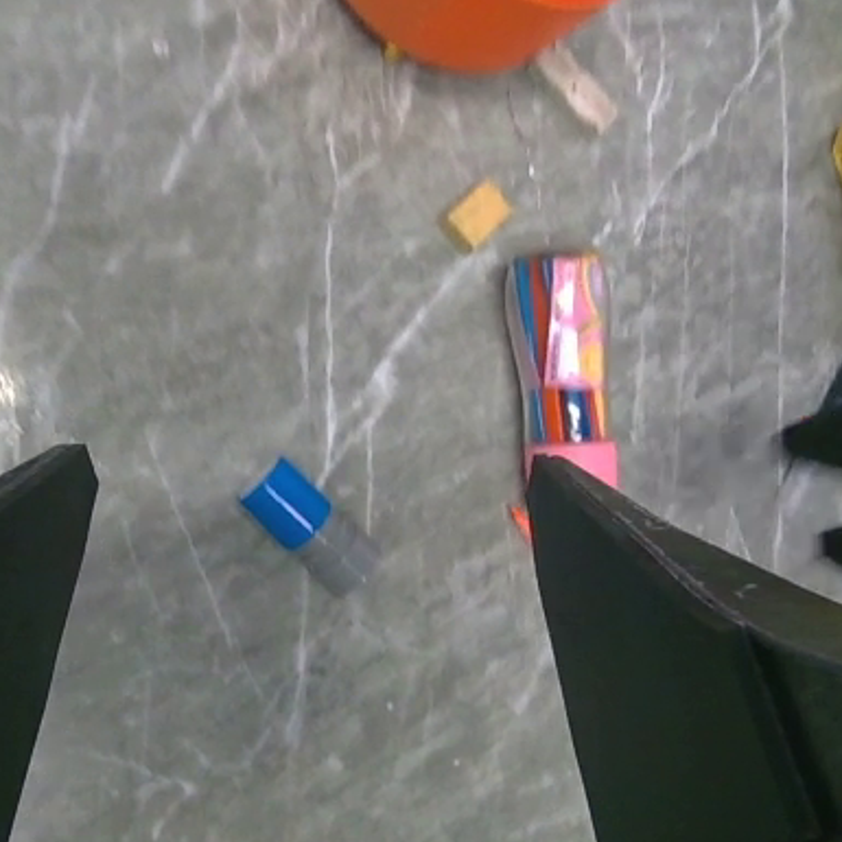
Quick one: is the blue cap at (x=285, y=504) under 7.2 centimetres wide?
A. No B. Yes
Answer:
B. Yes
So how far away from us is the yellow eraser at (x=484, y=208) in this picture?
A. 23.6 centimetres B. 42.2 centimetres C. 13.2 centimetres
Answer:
B. 42.2 centimetres
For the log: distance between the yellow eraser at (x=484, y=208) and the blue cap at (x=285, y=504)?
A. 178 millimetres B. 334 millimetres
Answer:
A. 178 millimetres
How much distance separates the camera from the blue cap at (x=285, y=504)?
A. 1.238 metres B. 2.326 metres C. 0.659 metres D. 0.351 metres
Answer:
D. 0.351 metres
